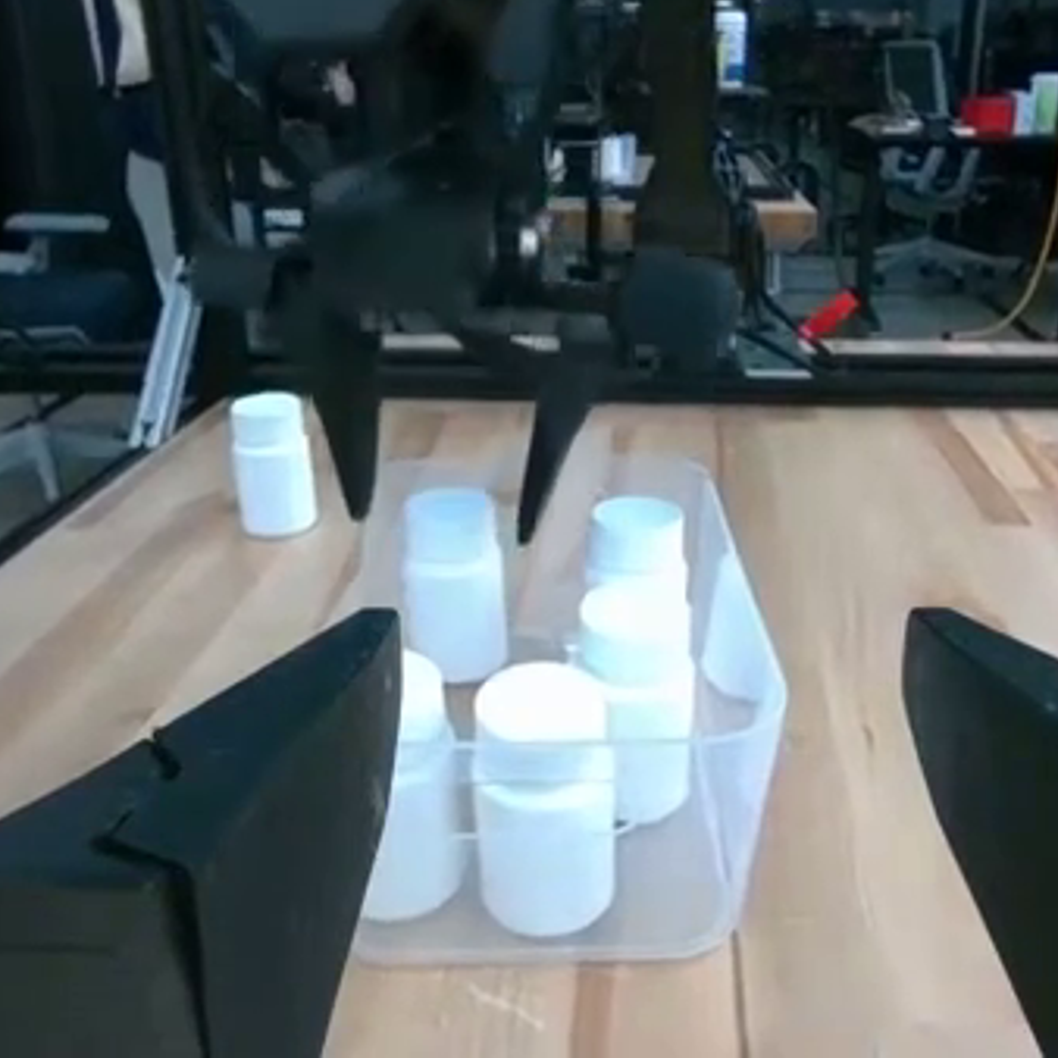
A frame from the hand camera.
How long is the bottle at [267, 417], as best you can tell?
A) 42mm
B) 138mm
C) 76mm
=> C) 76mm
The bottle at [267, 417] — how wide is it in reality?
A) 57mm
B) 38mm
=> B) 38mm
